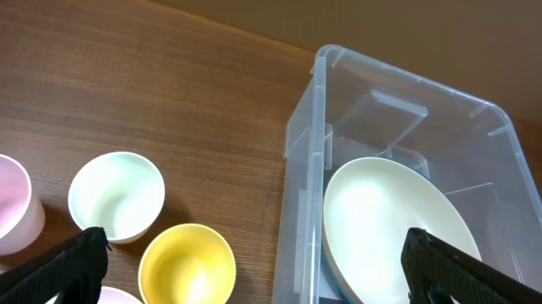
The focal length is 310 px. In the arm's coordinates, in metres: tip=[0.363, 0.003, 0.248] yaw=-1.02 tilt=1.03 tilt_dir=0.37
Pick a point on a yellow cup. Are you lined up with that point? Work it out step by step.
Yellow cup: pixel (187, 262)
Going straight down, the gripper lands at: (182, 295)
Error right in the image ≈ 0.000 m
Error up in the image ≈ 0.029 m
Image right, in the arm's axes = (cos(yaw), sin(yaw)) = (cos(-1.02), sin(-1.02)) = (0.523, -0.852)
Image up, in the arm's axes = (-sin(yaw), cos(yaw)) = (0.852, 0.523)
Move = error right × image right + error up × image up = 0.000 × (0.523, -0.852) + 0.029 × (0.852, 0.523) = (0.025, 0.015) m
Goal = tip + move = (0.363, 0.003) + (0.025, 0.015) = (0.388, 0.018) m
Length of the move = √(0.025² + 0.015²) = 0.029 m
Lined up (within 0.02 m)? 0.029 ≥ 0.02, so no
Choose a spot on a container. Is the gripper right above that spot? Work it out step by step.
Container: pixel (375, 111)
Going straight down, the gripper lands at: (182, 295)
Error right in the image ≈ 0.222 m
Error up in the image ≈ 0.223 m
Image right, in the arm's axes = (cos(yaw), sin(yaw)) = (cos(-1.02), sin(-1.02)) = (0.523, -0.852)
Image up, in the arm's axes = (-sin(yaw), cos(yaw)) = (0.852, 0.523)
Move = error right × image right + error up × image up = 0.222 × (0.523, -0.852) + 0.223 × (0.852, 0.523) = (0.306, -0.073) m
Goal = tip + move = (0.363, 0.003) + (0.306, -0.073) = (0.669, -0.070) m
Length of the move = √(0.306² + (-0.073)²) = 0.315 m
Lined up (within 0.02 m)? 0.315 ≥ 0.02, so no
